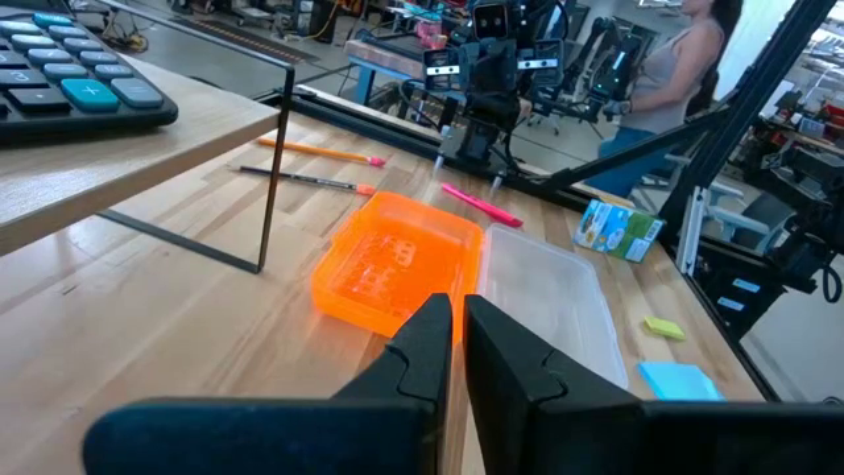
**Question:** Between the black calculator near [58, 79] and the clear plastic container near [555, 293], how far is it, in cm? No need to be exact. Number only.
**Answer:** 46

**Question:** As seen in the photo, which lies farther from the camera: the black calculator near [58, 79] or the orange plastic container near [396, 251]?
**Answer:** orange plastic container

